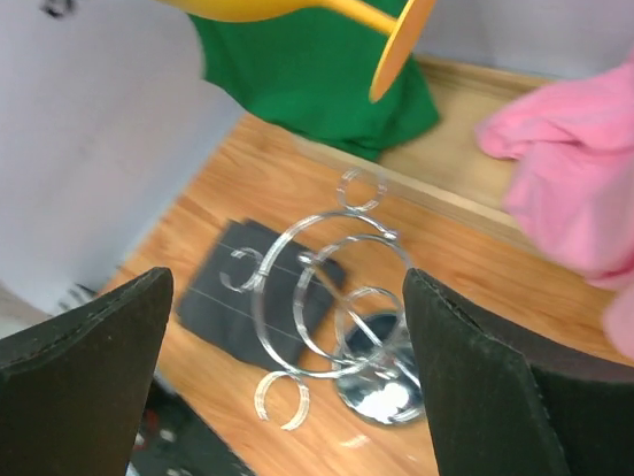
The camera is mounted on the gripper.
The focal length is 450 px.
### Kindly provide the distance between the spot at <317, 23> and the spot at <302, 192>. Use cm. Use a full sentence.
distance from the spot at <317, 23> to the spot at <302, 192> is roughly 27.8 cm

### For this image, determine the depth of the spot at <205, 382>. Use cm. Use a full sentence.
From the viewpoint of this photo, the spot at <205, 382> is 67.5 cm away.

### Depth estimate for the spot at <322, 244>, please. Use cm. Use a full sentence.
Seen from the camera, the spot at <322, 244> lies at a depth of 71.0 cm.

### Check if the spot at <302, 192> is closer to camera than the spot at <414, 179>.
No

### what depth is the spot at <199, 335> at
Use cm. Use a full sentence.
Looking through the camera, the spot at <199, 335> is about 69.3 cm away.

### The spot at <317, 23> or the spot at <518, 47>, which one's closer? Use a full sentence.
When the spot at <518, 47> and the spot at <317, 23> are compared by distance to the camera, the closer is the spot at <317, 23>.

